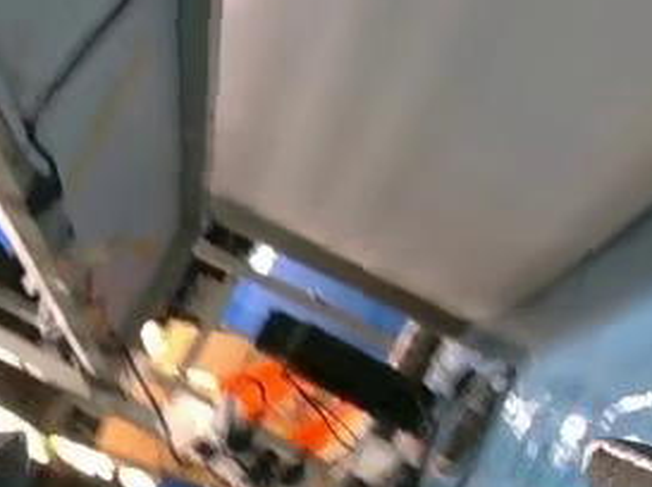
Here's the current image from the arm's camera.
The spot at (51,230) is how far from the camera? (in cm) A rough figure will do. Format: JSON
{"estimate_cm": 63}
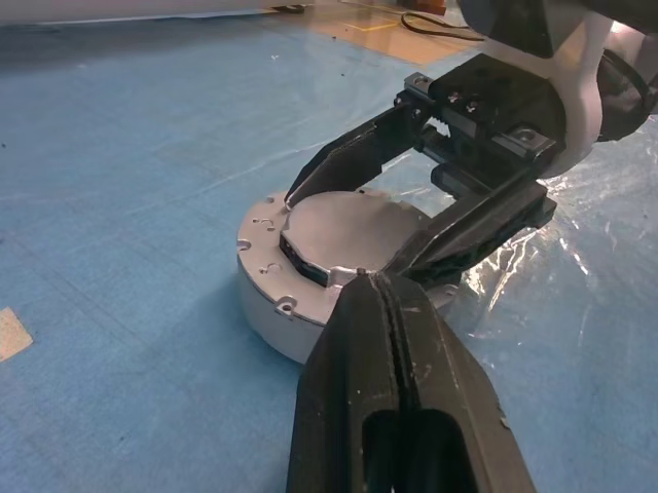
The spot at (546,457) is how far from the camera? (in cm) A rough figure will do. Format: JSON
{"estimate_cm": 15}
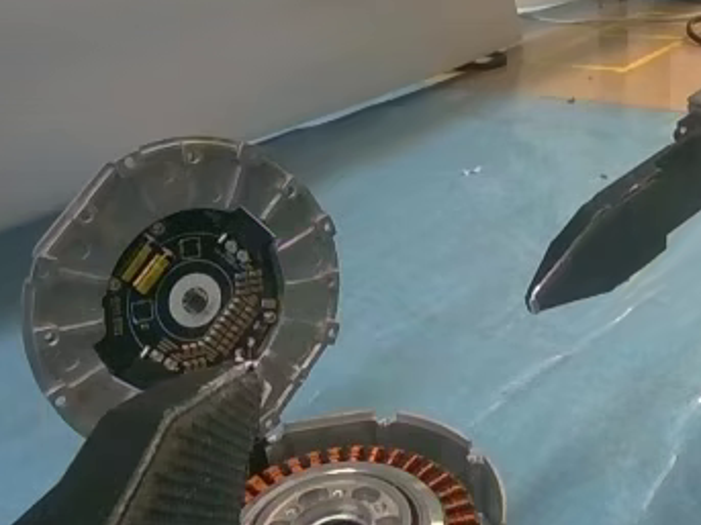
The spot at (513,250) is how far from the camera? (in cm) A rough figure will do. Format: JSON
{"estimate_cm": 43}
